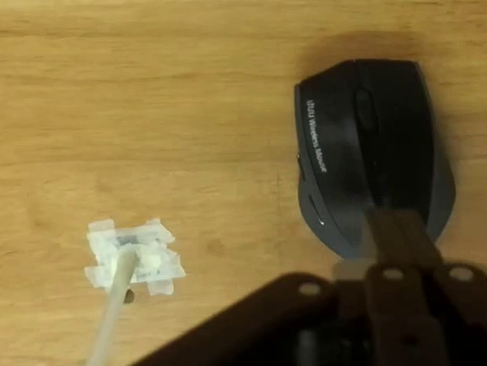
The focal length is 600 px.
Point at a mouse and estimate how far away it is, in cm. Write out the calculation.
Pixel: (334, 146)
Edges: (299, 172), (438, 139)
Size in the image = sqrt((438 - 299)^2 + (172 - 139)^2) = 143 px
Physical size ≈ 6.1 cm
Depth = focal length * physical size / size in the image = 600 * 6.1 / 143 = 25.6 cm
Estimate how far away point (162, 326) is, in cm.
32.0
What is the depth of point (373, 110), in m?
0.249
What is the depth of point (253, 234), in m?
0.299
